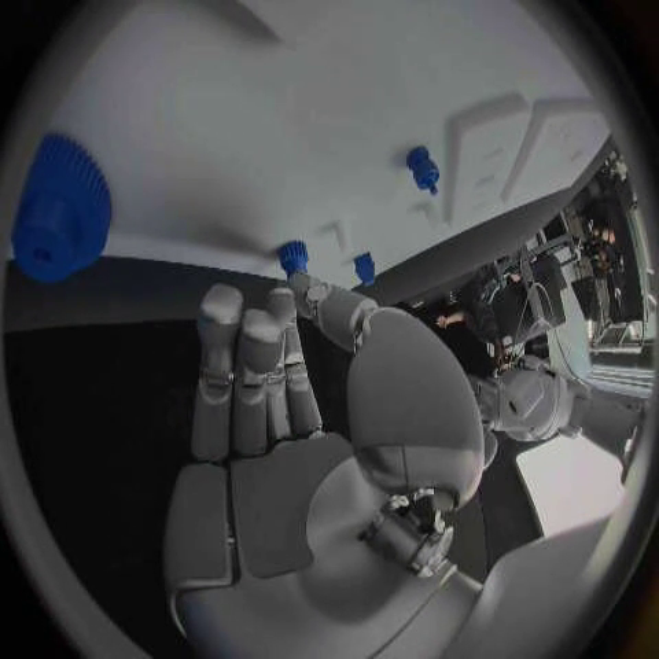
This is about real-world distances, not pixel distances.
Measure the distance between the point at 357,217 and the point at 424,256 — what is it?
7.31 inches

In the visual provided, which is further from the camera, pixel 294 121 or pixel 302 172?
pixel 302 172

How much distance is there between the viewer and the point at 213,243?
9.8cm

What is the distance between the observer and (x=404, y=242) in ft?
0.594

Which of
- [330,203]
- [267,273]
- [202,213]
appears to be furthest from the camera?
[267,273]

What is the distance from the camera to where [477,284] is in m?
1.167

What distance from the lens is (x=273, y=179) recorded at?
76 mm

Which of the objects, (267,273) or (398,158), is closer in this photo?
(398,158)

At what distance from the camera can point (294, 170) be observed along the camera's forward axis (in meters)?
0.075

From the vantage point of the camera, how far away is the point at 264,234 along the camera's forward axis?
0.360 ft

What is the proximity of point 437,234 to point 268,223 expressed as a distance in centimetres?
18.3

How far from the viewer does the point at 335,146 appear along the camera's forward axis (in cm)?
6.8

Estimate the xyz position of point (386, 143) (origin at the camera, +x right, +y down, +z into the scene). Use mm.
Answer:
(30, -72, 70)

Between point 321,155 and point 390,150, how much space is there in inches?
1.43

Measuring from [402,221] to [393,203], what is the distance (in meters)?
0.030

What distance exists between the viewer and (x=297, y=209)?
3.93 inches

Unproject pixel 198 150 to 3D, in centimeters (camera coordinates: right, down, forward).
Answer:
(-4.8, -5.4, 4.8)
